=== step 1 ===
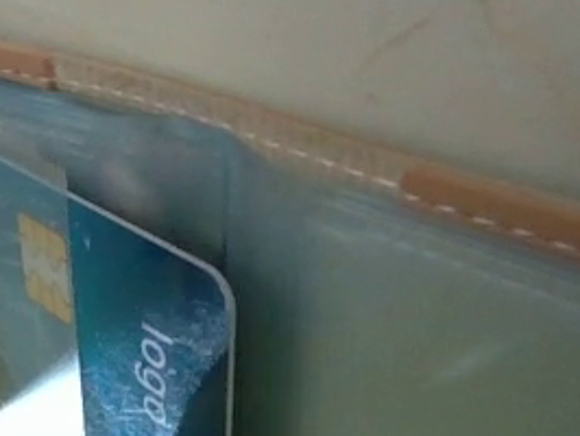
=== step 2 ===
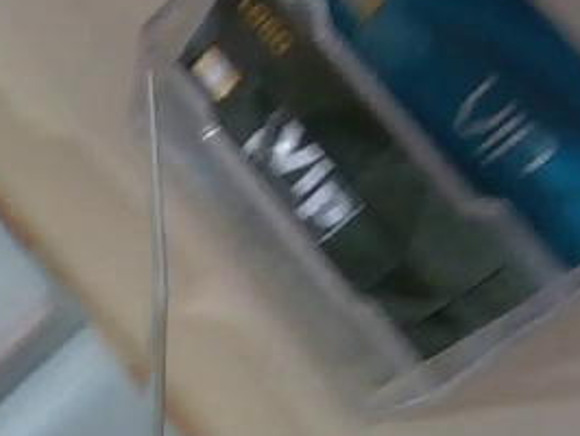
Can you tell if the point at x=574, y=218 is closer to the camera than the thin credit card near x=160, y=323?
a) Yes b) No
a

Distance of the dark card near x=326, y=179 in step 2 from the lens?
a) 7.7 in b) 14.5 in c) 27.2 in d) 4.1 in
a

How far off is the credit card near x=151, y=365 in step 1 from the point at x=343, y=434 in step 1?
0.8 in

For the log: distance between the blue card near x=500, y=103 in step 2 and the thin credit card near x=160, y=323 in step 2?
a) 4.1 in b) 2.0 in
a

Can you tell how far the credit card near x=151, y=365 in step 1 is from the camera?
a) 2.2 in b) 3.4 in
b

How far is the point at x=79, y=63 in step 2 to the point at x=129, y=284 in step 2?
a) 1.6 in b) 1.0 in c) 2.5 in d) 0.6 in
c

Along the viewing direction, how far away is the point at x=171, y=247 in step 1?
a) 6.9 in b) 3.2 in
b

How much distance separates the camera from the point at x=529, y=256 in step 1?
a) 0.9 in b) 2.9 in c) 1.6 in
b

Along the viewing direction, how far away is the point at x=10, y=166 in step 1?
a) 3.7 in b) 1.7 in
a

